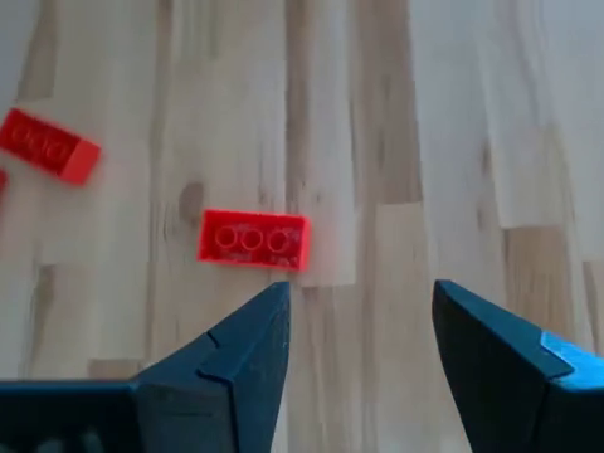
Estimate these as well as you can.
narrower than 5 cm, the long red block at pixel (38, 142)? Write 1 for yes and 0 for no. 1
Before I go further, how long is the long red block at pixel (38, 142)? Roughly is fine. 7 cm
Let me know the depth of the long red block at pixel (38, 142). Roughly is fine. 28 cm
